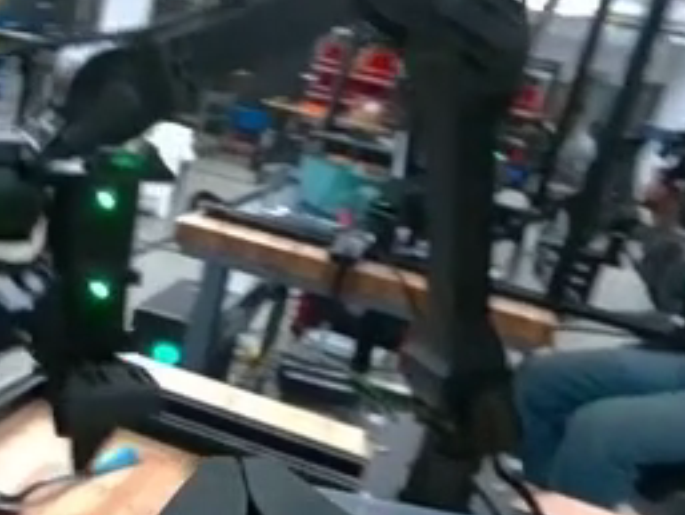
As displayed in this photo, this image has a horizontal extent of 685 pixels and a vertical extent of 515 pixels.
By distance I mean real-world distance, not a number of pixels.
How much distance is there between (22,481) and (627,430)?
51.68 inches

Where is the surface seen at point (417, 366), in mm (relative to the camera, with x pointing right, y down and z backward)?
(56, 87, -702)

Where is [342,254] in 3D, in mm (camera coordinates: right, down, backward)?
(-8, -3, -1825)

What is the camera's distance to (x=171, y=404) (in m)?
0.809

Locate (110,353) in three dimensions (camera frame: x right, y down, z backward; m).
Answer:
(-0.152, 0.062, -0.547)

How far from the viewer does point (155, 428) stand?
75.8cm

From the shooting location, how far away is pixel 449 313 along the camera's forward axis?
67.5 centimetres

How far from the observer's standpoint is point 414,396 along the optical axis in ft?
2.324

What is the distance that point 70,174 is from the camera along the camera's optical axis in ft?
1.654

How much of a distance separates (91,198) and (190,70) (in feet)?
0.319

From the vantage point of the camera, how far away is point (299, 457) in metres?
0.776

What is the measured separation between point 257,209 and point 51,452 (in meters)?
1.387

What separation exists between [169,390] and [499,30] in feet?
1.478

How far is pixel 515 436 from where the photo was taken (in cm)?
71.0

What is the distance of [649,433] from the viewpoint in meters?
1.671

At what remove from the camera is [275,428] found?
0.815 meters
